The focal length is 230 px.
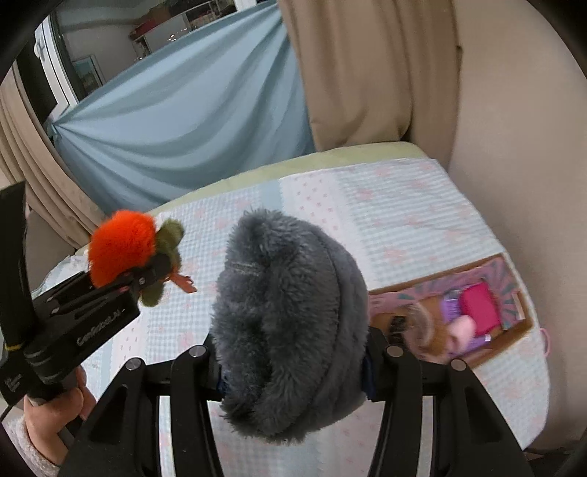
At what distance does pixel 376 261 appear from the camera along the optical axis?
46.7cm

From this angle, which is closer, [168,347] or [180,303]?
[168,347]

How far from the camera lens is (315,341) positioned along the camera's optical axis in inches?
2.83

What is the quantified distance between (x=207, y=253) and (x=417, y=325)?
0.53m

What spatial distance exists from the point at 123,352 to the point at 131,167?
2.765 feet

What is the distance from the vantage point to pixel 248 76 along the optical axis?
660 mm

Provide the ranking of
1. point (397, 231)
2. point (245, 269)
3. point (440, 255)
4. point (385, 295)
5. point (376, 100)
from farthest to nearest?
1. point (376, 100)
2. point (397, 231)
3. point (440, 255)
4. point (385, 295)
5. point (245, 269)

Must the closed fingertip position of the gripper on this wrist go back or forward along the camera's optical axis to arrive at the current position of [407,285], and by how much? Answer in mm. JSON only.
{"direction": "forward", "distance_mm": 199}

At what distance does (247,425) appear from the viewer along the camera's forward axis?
68mm

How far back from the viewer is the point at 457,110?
53.0cm

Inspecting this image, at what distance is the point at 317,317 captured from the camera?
7.4cm

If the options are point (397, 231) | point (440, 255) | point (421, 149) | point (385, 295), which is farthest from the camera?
point (421, 149)

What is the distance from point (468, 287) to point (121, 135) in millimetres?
1312

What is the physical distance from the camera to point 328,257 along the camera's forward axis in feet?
0.27

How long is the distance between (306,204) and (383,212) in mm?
210

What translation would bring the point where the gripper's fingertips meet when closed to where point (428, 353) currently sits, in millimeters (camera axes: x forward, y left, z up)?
(153, -214, -129)

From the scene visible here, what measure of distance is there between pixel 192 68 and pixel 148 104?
240mm

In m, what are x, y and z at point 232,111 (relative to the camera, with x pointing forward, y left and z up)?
(0.765, 0.245, 0.554)

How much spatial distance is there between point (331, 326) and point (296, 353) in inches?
0.60

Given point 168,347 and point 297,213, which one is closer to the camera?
point 168,347

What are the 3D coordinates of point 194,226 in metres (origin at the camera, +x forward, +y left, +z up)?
(0.665, 0.311, 0.070)

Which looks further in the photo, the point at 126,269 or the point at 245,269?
the point at 126,269

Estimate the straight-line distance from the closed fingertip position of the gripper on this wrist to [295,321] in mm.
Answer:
58

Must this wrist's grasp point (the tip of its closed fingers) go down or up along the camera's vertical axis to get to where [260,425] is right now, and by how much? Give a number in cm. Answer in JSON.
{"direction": "down", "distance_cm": 3.2}

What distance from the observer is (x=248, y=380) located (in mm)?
70

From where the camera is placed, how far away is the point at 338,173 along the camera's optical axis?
0.65 m

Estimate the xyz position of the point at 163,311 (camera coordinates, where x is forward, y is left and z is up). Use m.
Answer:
(0.510, 0.343, -0.167)
